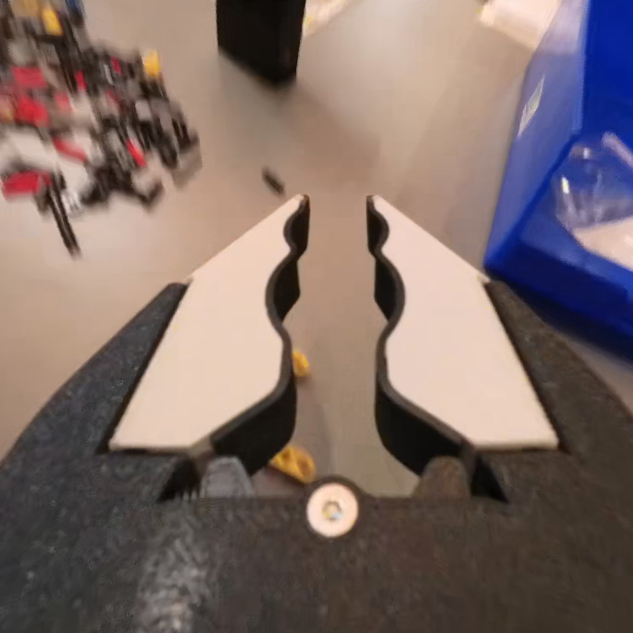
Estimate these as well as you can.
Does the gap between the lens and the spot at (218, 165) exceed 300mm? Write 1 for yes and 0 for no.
0
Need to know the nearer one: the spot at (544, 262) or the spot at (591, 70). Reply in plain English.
Between the spot at (544, 262) and the spot at (591, 70), the one closer to the camera is the spot at (544, 262).
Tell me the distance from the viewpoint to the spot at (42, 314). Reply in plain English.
The spot at (42, 314) is at a depth of 195mm.
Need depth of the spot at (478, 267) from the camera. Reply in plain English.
The estimated depth of the spot at (478, 267) from the camera is 243mm.
